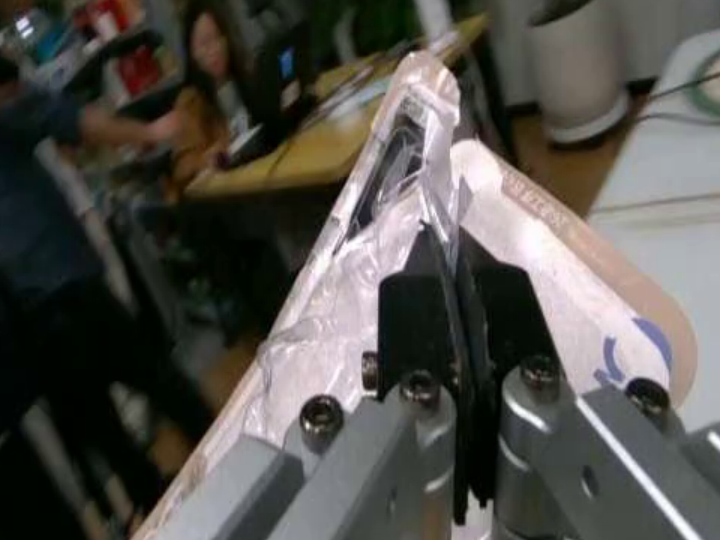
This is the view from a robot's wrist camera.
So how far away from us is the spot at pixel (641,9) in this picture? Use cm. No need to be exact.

222 centimetres

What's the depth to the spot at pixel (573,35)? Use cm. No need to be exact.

208 centimetres

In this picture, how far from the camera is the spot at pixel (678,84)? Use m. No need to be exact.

0.65 metres

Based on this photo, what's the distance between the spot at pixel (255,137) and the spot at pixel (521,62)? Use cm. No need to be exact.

182 centimetres

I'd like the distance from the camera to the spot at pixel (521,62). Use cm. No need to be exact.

281 centimetres

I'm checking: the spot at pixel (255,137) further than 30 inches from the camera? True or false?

true

